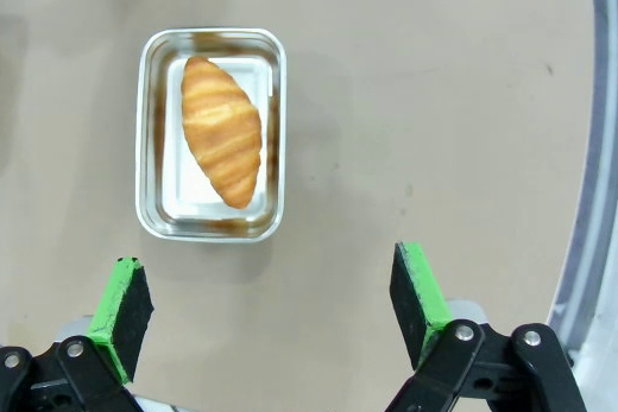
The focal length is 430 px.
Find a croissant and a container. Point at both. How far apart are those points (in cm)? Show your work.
Croissant: pixel (220, 116), depth ≈ 36.6 cm
Container: pixel (178, 204), depth ≈ 41.6 cm
Offset across the image ≈ 9.3 cm
Depth offset = 41.6 - 36.6 = 5.0 cm
Straight-line distance = √(offset across the image² + depth offset²) = √(9.3² + 5.0²) = 10.6 cm
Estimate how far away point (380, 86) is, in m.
0.42
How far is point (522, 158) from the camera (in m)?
0.41
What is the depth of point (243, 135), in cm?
37.4
